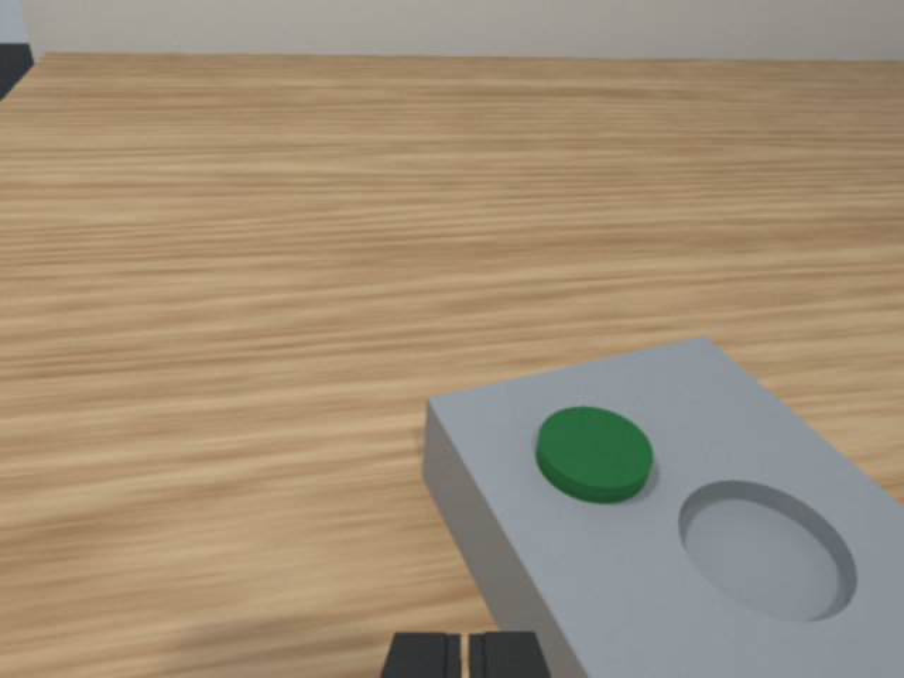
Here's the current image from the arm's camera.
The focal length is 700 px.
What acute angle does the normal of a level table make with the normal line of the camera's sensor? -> ~54°
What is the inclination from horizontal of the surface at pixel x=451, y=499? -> ~90°
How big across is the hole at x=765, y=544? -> ~2 inches
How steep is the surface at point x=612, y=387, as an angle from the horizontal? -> ~0°
